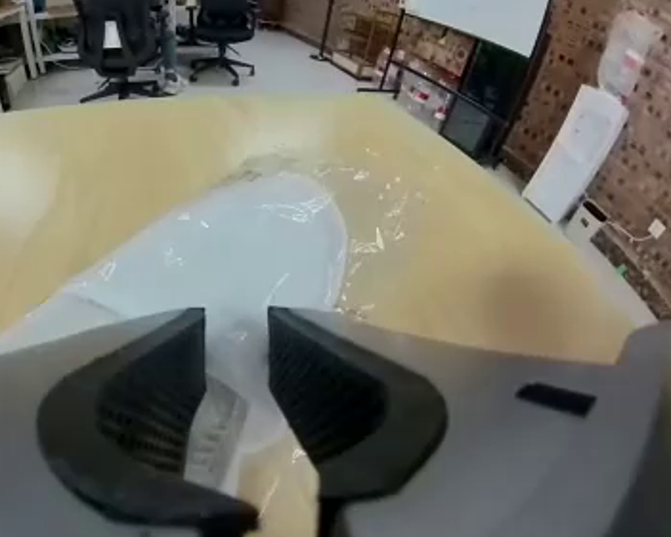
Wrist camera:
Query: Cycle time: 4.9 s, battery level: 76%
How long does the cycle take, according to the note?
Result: 4.9 s
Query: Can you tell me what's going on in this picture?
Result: A gripper with black fingers is over a light wooden table with something pale and shiny on it, in a room with office chairs, a whiteboard and a water dispenser.
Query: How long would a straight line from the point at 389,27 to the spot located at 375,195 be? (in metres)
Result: My estimate is 3.19 m.
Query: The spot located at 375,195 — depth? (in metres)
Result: The depth is 0.26 m.
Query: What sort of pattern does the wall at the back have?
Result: It has a brick pattern in brown tones with darker patches.
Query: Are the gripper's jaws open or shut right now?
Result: Partly open
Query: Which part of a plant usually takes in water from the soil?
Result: The roots
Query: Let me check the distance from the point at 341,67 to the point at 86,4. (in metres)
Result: Just about 2.96 m.
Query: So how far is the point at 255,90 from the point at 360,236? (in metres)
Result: About 2.41 m.
